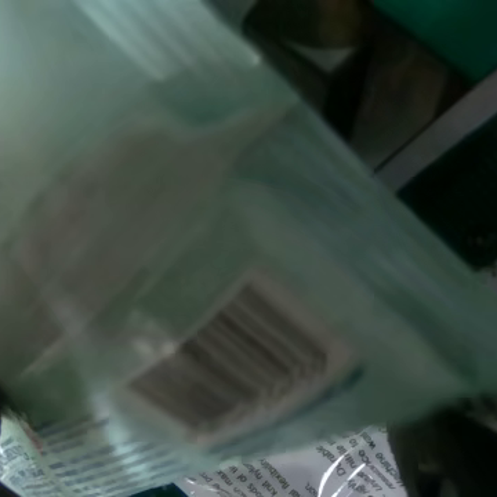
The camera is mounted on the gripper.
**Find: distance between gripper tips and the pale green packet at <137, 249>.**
0.046 m.

